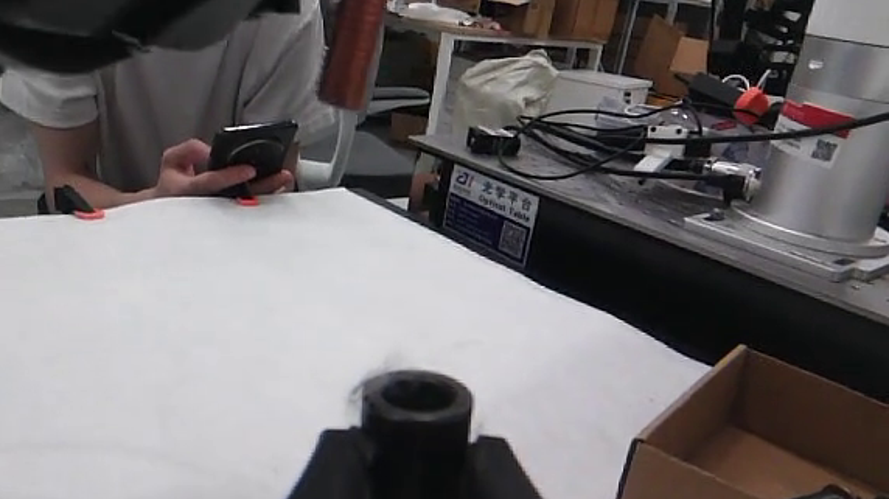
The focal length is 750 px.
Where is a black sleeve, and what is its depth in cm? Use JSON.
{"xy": [415, 490], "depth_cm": 11.2}
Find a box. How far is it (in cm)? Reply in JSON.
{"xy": [701, 498], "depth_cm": 31.2}
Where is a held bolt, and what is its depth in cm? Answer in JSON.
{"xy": [359, 22], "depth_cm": 12.9}
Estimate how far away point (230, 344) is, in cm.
45.6
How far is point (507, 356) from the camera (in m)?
0.49
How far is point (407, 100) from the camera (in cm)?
314.9
